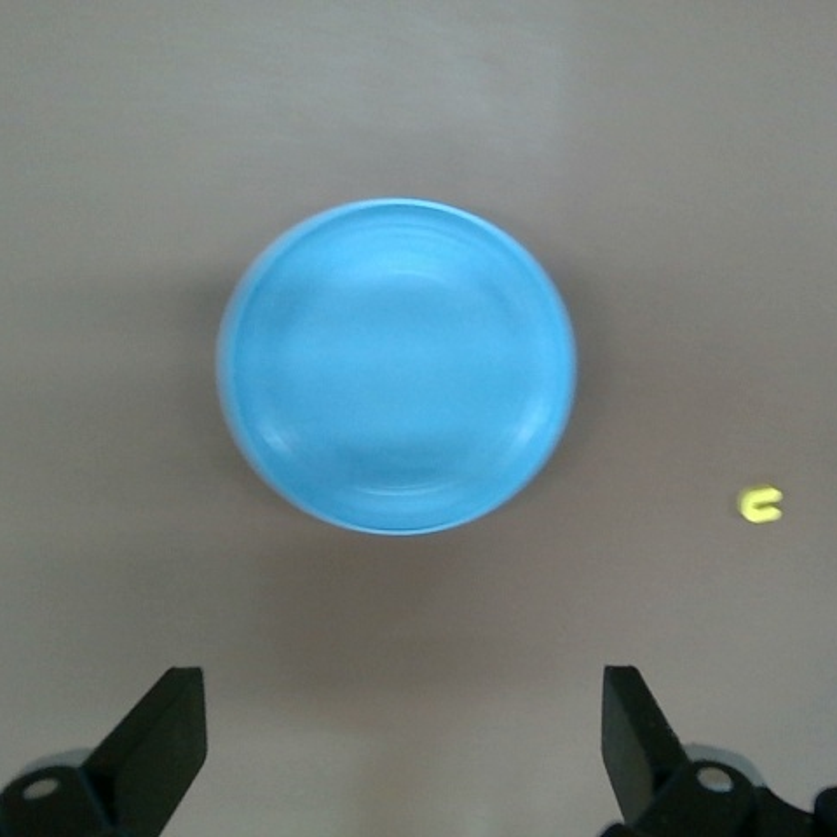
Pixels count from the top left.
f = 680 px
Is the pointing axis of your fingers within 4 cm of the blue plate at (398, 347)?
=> no
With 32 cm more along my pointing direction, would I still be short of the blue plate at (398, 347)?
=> no
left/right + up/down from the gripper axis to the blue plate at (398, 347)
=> left 1.9 cm / up 8.7 cm
